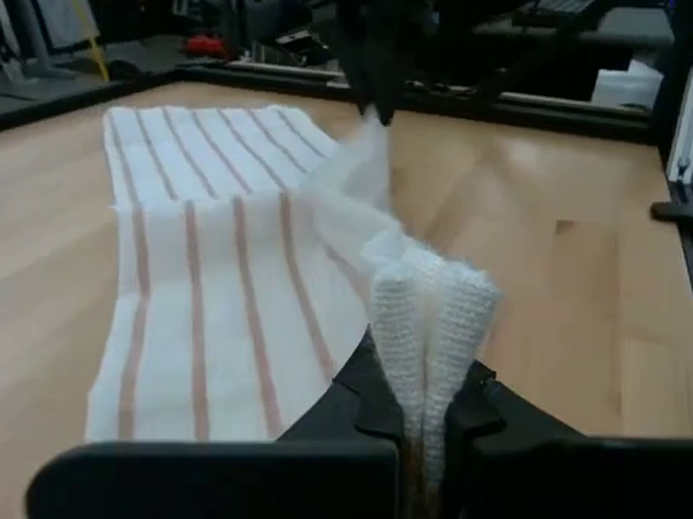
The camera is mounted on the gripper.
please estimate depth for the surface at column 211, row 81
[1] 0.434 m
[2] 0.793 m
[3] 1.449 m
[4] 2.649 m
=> [2]
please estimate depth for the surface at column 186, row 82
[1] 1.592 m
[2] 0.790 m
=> [2]
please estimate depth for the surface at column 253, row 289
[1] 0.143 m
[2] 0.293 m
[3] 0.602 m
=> [2]
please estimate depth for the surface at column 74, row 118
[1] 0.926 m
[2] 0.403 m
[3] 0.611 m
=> [3]
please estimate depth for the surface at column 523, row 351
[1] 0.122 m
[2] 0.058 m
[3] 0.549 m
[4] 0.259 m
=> [4]
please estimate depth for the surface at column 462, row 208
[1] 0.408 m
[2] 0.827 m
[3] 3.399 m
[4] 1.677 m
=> [1]
